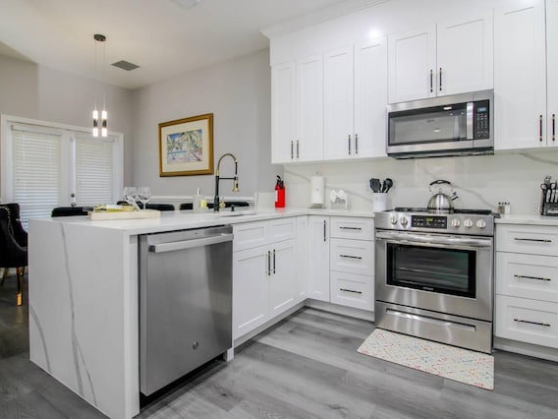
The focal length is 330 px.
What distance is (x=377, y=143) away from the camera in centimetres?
305

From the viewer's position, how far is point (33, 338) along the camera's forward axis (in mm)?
2064

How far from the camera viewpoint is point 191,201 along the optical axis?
4913mm

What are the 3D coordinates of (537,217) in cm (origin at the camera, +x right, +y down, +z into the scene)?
(184, 6, 242)

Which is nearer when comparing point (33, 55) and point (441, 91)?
point (441, 91)

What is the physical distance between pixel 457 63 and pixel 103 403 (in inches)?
131

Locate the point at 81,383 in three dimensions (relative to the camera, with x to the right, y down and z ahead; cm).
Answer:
(-107, 94, 174)

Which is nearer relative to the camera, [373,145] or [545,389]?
[545,389]

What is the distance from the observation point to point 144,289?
157 centimetres

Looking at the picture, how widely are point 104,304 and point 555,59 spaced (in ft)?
10.9

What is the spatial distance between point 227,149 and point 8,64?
121 inches

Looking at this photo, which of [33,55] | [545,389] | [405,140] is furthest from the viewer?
[33,55]

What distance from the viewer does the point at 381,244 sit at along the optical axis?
275 centimetres

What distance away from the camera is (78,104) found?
16.3ft

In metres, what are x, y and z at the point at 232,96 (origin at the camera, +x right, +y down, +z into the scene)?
(-0.64, -1.52, 4.45)

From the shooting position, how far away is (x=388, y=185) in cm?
320

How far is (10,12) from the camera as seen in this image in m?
3.20

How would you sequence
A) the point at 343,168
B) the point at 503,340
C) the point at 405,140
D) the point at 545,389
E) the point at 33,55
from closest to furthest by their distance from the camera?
the point at 545,389 < the point at 503,340 < the point at 405,140 < the point at 343,168 < the point at 33,55

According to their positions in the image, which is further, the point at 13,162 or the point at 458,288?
the point at 13,162

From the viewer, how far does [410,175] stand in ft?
10.4

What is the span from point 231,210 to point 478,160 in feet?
7.18

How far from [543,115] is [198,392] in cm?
297

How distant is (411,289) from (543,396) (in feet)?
3.16
